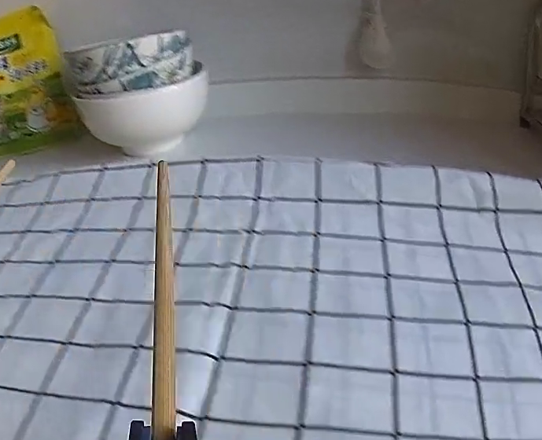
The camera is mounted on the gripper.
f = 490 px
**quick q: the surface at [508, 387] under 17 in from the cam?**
Yes

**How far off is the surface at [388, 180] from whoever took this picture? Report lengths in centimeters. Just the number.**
36.8

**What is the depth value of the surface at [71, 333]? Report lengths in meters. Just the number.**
0.264

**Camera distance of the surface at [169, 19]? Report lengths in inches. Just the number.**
19.6

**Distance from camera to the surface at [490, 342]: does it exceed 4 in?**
Yes

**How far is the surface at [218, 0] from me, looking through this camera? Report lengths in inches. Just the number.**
19.3

